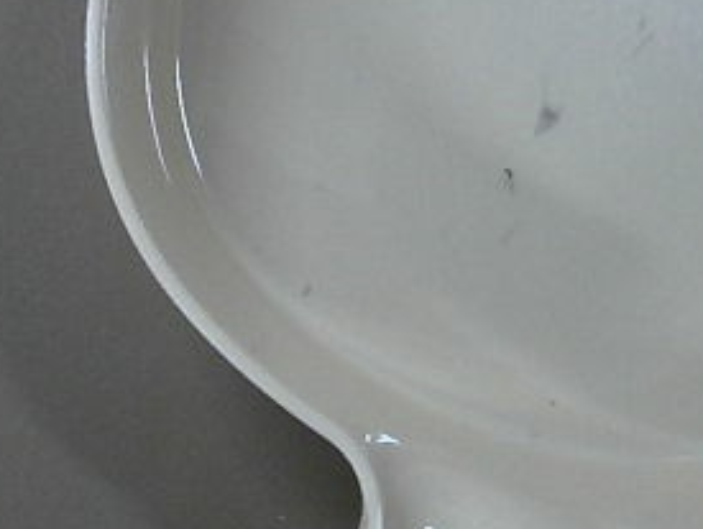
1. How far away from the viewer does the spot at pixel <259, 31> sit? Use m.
0.28 m
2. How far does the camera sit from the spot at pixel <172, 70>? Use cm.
27 cm
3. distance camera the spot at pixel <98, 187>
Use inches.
11 in
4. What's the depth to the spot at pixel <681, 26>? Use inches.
11 in
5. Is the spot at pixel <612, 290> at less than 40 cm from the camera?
yep
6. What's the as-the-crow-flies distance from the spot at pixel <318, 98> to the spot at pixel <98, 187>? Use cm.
6 cm
